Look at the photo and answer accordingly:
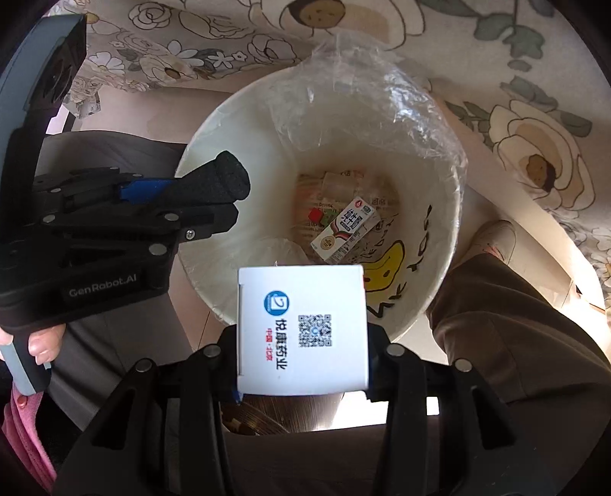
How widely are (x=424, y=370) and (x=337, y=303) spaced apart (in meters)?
0.04

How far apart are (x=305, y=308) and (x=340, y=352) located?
18 mm

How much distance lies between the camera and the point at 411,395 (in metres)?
0.05

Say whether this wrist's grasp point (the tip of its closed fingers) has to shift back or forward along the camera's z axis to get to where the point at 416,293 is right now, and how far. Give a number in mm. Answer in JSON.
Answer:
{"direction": "forward", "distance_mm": 26}

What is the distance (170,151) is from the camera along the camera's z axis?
23.2 centimetres

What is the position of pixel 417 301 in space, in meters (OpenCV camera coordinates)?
(0.080, 0.036, 0.147)

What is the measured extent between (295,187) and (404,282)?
25.7 centimetres

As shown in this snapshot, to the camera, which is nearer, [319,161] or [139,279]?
[139,279]

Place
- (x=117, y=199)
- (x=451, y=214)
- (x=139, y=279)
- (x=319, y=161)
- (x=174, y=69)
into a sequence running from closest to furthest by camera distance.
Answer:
(x=139, y=279) → (x=117, y=199) → (x=451, y=214) → (x=174, y=69) → (x=319, y=161)

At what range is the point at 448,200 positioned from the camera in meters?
0.14

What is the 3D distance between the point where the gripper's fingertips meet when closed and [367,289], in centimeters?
11.7

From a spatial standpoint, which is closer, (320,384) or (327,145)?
(320,384)

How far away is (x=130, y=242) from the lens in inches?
2.52

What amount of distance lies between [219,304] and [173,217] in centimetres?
12.2

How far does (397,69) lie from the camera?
74 mm

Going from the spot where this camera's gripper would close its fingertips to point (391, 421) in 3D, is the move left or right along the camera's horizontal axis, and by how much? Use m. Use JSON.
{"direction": "right", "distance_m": 0.022}

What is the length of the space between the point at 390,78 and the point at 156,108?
93.5 cm

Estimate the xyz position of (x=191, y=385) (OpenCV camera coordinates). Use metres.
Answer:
(-0.035, 0.042, 0.058)

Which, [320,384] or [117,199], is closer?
[320,384]

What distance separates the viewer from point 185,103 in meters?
0.59

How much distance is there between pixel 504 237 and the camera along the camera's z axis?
295 millimetres

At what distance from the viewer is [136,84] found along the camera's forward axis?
0.691ft

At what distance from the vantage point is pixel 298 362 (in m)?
0.07

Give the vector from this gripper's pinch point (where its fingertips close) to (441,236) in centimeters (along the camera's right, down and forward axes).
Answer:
(9.9, -4.6, 2.0)

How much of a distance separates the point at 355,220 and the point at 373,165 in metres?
0.09

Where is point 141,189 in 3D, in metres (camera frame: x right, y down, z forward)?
(-0.102, -0.038, 0.119)

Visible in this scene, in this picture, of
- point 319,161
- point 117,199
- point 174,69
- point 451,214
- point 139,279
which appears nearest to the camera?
point 139,279
